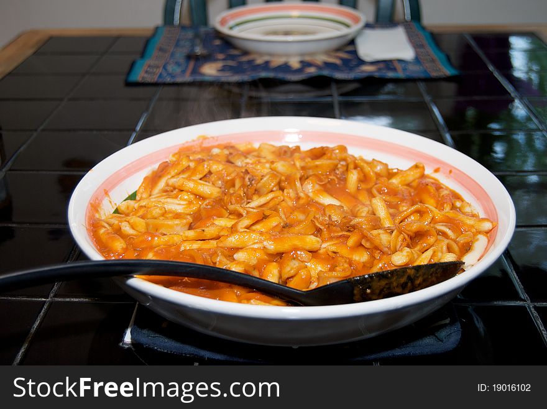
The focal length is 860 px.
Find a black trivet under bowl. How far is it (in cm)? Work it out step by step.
Location: (224, 351)
Edges: (122, 344), (458, 341)
Span in pixels = sqrt((458 - 122)^2 + (344 - 341)^2) = 336 px
Physical span ≈ 24.9 cm
Depth = focal length * physical span / span in pixels = 860 * 24.9 / 336 = 63.7 cm
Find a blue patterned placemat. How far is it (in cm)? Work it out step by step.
Location: (256, 67)
Edges: (134, 62), (457, 72)
Span in pixels = sqrt((457 - 134)^2 + (72 - 62)^2) = 323 px
Physical span ≈ 44.8 cm
Depth = focal length * physical span / span in pixels = 860 * 44.8 / 323 = 119.3 cm
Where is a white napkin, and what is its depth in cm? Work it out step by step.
Location: (383, 45)
Edges: (355, 43), (413, 47)
Span in pixels = sqrt((413 - 355)^2 + (47 - 43)^2) = 58 px
Physical span ≈ 8.6 cm
Depth = focal length * physical span / span in pixels = 860 * 8.6 / 58 = 127.5 cm
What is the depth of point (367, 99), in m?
1.077
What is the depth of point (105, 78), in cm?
117.4
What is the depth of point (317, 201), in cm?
72.7
